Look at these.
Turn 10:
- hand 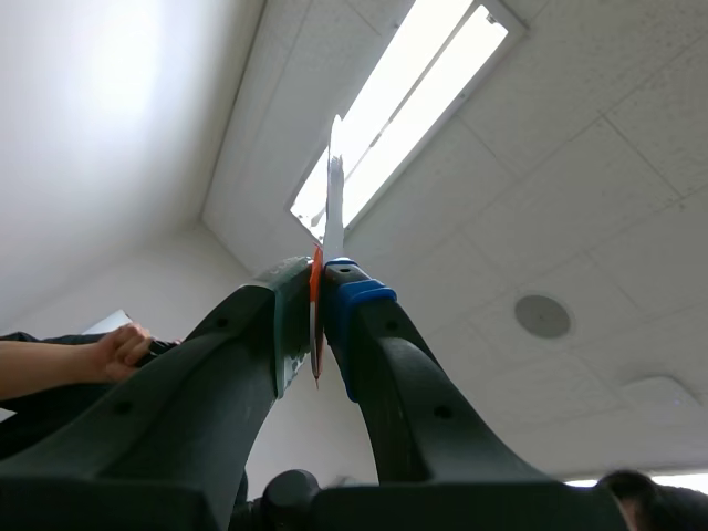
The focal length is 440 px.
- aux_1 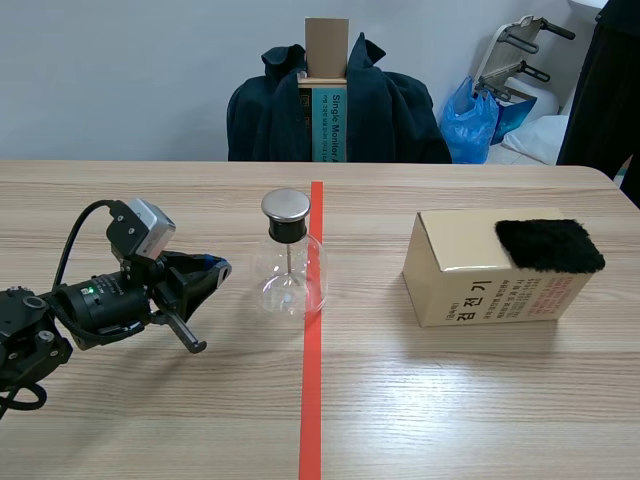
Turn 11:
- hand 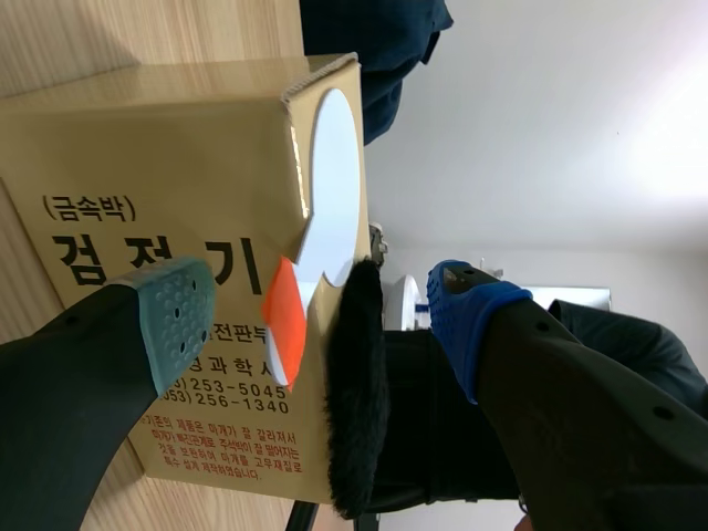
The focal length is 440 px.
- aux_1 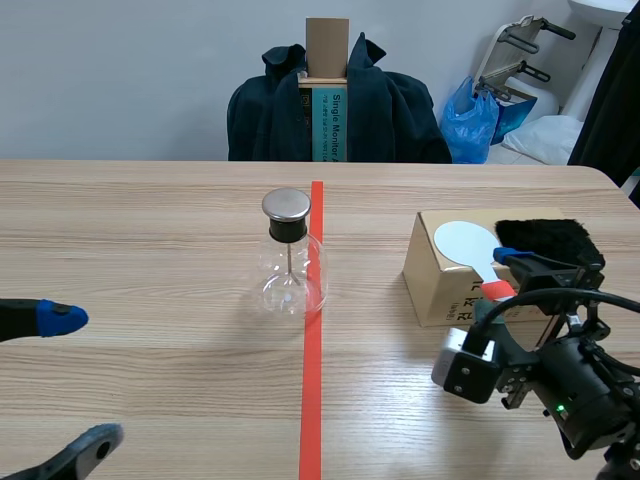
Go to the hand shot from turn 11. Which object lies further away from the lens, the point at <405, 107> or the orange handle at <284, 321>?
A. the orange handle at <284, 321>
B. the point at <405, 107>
B
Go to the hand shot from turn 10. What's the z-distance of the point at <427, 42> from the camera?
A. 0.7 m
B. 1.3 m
B
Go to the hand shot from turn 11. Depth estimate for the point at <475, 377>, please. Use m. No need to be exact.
0.1 m.
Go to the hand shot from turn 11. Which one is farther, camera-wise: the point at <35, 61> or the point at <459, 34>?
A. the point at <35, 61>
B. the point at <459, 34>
B
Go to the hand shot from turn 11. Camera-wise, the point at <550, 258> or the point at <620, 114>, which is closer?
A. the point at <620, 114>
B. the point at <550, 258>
A
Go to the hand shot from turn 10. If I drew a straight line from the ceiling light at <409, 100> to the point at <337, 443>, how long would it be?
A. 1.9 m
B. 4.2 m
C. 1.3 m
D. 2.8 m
A
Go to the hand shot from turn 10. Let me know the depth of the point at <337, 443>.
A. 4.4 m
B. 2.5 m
B
